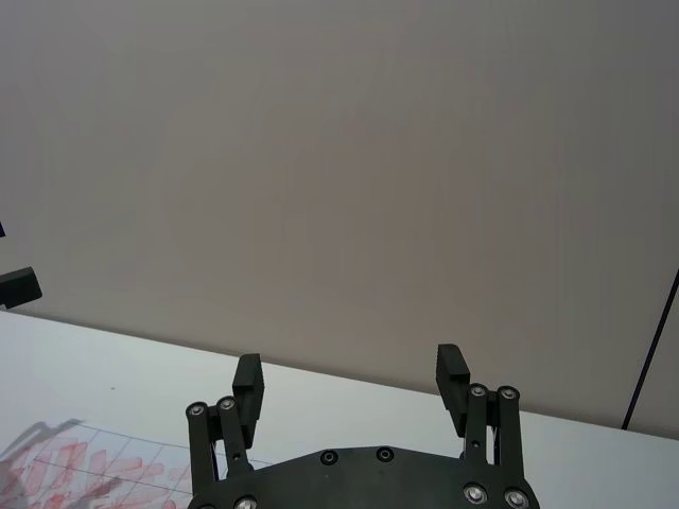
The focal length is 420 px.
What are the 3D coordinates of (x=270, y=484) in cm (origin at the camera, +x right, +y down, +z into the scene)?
(-1.6, 5.3, 9.6)

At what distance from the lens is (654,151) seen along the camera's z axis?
0.302 meters

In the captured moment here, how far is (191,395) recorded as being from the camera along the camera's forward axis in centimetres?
41.3

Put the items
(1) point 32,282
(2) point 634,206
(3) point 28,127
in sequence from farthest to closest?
1. (3) point 28,127
2. (2) point 634,206
3. (1) point 32,282

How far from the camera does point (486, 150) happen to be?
332 millimetres

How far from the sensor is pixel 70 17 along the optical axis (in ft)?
1.249

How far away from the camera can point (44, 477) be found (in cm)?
33.5

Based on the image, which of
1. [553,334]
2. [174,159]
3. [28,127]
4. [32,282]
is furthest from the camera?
[28,127]

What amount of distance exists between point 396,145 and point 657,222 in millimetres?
210

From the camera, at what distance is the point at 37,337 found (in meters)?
0.488

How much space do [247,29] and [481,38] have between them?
0.187 metres

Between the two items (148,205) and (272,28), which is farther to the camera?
(148,205)

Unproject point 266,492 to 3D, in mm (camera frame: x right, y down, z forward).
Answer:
(-16, 54, 93)

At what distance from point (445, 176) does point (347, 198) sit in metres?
0.087

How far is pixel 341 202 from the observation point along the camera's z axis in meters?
0.379

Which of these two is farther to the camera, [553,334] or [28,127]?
[28,127]

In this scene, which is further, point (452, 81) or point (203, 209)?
point (203, 209)

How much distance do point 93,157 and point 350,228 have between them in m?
0.281

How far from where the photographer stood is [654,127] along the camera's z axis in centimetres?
29.7

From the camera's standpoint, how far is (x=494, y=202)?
0.344 meters

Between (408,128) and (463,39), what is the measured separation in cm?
7.4

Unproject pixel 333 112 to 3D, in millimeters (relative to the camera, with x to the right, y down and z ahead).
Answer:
(-4, -120, 352)

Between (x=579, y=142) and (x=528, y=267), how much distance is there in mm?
107
